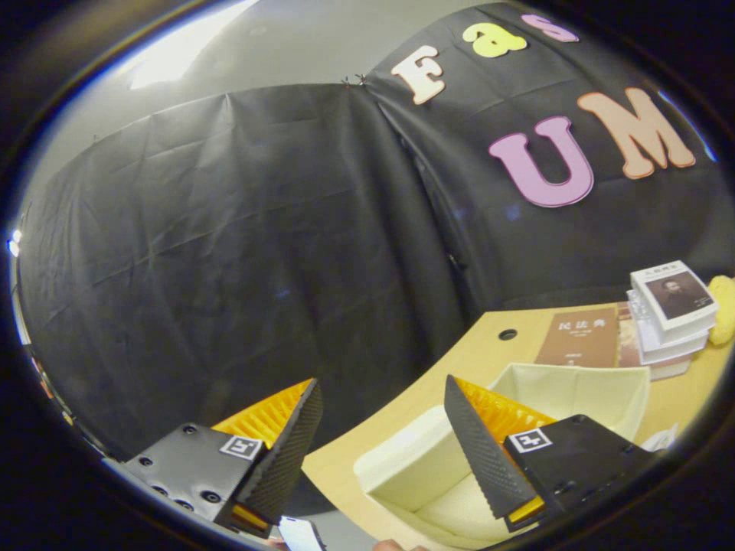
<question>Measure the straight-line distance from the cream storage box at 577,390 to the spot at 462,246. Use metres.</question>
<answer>About 0.893 m</answer>
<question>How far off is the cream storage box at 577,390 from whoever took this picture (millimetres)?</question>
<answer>About 187 mm</answer>
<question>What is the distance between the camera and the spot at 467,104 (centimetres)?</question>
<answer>About 73.2 cm</answer>
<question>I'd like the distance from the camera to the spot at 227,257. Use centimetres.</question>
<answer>About 63.0 cm</answer>
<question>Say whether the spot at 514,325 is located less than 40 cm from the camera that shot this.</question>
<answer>No</answer>
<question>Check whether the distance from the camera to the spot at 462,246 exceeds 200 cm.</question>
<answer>No</answer>
